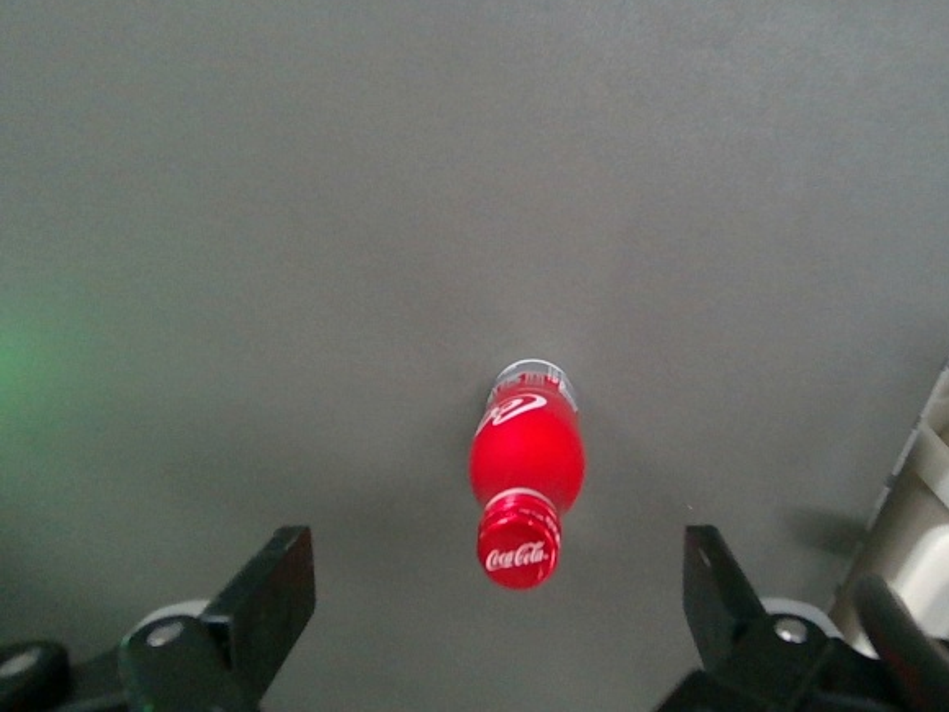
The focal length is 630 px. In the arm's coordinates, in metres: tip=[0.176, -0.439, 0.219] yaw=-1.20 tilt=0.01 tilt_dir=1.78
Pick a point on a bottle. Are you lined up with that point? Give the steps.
Bottle: pixel (529, 457)
Going straight down, the gripper lands at: (511, 405)
Gap right in the picture ~ 0.008 m
Gap up in the picture ~ -0.012 m
Picture right, in the arm's axes = (cos(yaw), sin(yaw)) = (cos(-1.20), sin(-1.20)) = (0.362, -0.932)
Picture up, in the arm's axes = (-sin(yaw), cos(yaw)) = (0.932, 0.362)
Move = gap right * picture right + gap up * picture up = 0.008 * (0.362, -0.932) + (-0.012) * (0.932, 0.362) = (-0.008, -0.012) m
New position = tip + move = (0.176, -0.439) + (-0.008, -0.012) = (0.168, -0.451) m
Distance to move = sqrt((-0.008)**2 + (-0.012)**2) = 0.014 m
Lined up (within 0.02 m)? 0.014 < 0.02, so yes
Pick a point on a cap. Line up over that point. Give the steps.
Cap: pixel (517, 539)
Going straight down, the gripper lands at: (511, 405)
Gap right in the picture ~ 0.004 m
Gap up in the picture ~ -0.022 m
Picture right, in the arm's axes = (cos(yaw), sin(yaw)) = (cos(-1.20), sin(-1.20)) = (0.362, -0.932)
Picture up, in the arm's axes = (-sin(yaw), cos(yaw)) = (0.932, 0.362)
Move = gap right * picture right + gap up * picture up = 0.004 * (0.362, -0.932) + (-0.022) * (0.932, 0.362) = (-0.019, -0.012) m
New position = tip + move = (0.176, -0.439) + (-0.019, -0.012) = (0.157, -0.451) m
Distance to move = sqrt((-0.019)**2 + (-0.012)**2) = 0.022 m
Lined up to begin with (within 0.02 m)? 0.022 >= 0.02, so no
